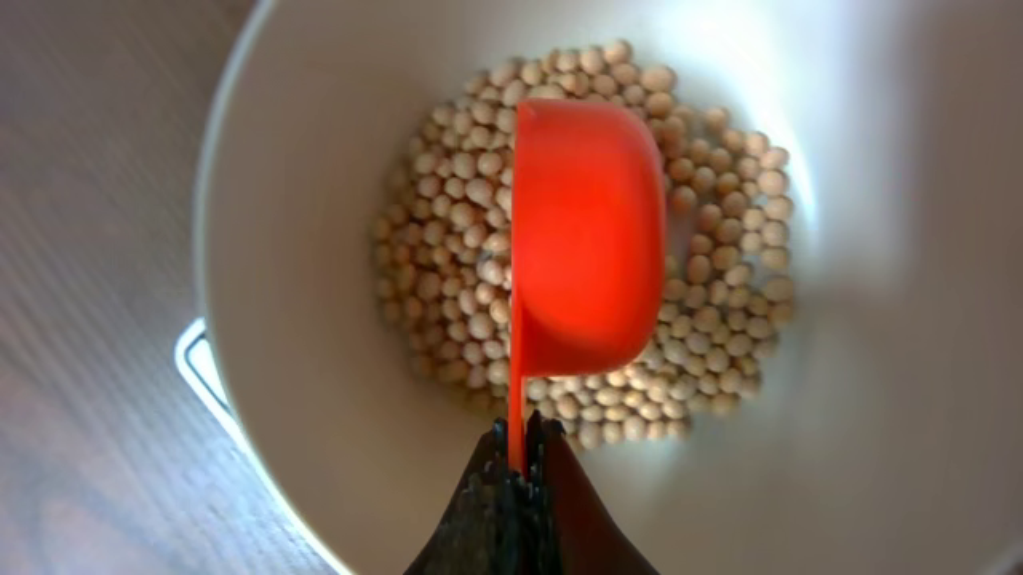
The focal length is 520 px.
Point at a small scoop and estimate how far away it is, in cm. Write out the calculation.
Position in the image: (587, 198)
Endpoints: (512, 285), (661, 288)
Span in the image = sqrt((661 - 512)^2 + (288 - 285)^2) = 149 px
Actual span ≈ 2.9 cm
Depth = focal length * actual span / span in the image = 520 * 2.9 / 149 = 10.1 cm
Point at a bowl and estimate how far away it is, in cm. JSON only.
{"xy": [854, 478], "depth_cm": 11.6}
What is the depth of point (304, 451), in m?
0.11
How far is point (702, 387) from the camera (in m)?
0.15
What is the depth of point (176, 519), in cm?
22.5
